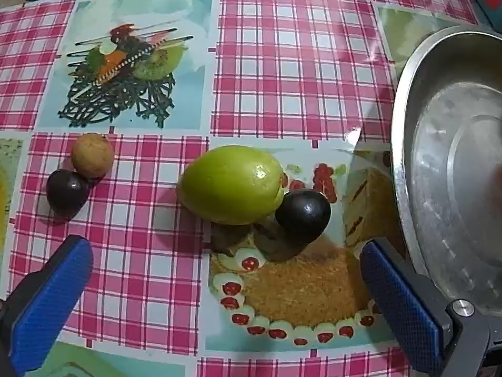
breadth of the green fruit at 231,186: 49 mm
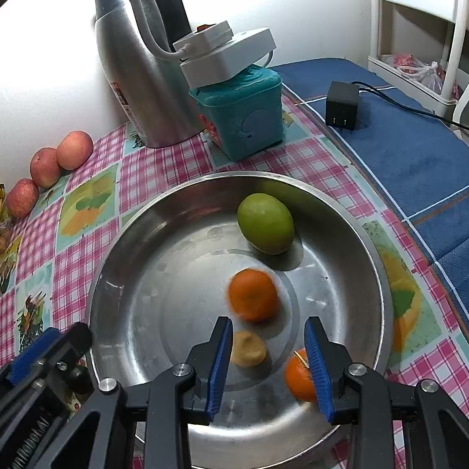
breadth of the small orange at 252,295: 32 mm
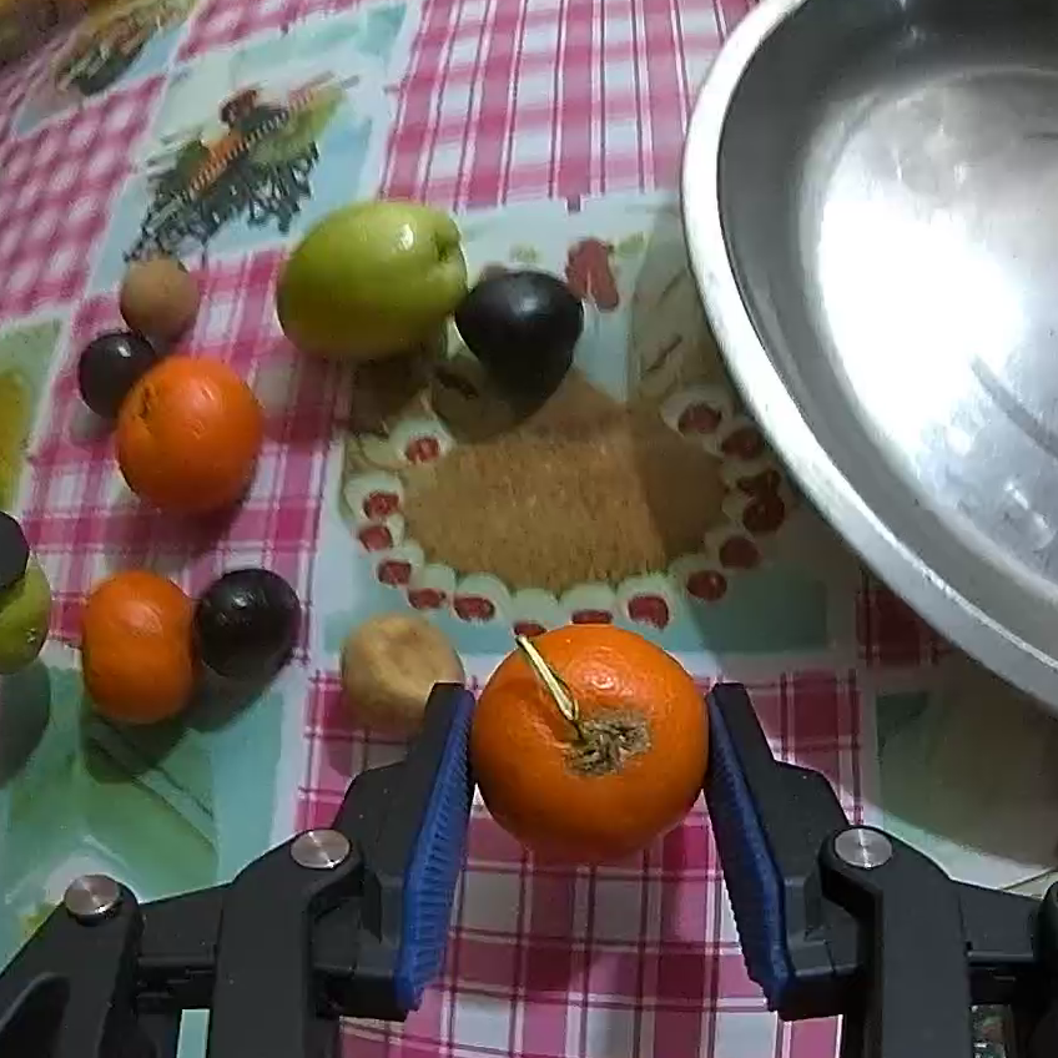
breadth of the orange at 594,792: 34 mm
